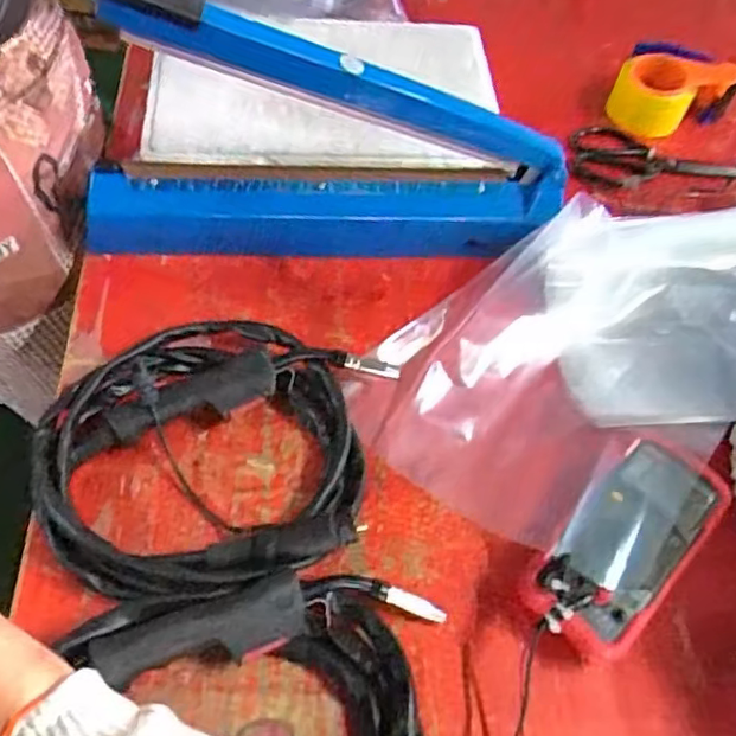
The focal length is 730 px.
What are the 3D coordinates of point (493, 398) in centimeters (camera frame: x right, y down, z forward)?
(12.3, 3.0, 71.4)

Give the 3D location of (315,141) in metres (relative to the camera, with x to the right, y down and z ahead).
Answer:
(-0.059, -0.257, 0.815)

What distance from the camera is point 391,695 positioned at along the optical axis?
0.56m

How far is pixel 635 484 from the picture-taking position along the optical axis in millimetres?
639

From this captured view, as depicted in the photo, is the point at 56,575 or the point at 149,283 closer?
the point at 56,575

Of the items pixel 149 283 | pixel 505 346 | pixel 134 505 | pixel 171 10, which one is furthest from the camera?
pixel 149 283

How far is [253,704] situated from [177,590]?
0.10 meters

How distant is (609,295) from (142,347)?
0.48 meters

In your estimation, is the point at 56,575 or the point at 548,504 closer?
the point at 56,575

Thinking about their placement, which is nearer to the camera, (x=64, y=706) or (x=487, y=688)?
(x=64, y=706)

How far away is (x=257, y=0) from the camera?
0.77 m

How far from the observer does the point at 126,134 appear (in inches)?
36.51

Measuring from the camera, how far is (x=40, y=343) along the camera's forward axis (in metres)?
0.79

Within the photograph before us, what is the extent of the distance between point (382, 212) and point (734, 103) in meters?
0.56

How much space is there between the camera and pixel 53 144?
72.8cm

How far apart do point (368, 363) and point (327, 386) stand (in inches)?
1.76

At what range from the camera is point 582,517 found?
0.64 meters

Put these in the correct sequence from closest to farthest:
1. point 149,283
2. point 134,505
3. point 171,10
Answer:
point 171,10 < point 134,505 < point 149,283

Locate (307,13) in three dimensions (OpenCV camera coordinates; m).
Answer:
(-0.068, -0.398, 0.804)

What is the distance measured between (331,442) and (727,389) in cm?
38.4

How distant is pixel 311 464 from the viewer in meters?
0.67

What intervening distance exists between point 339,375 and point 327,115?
0.30 metres

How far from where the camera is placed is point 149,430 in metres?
0.67
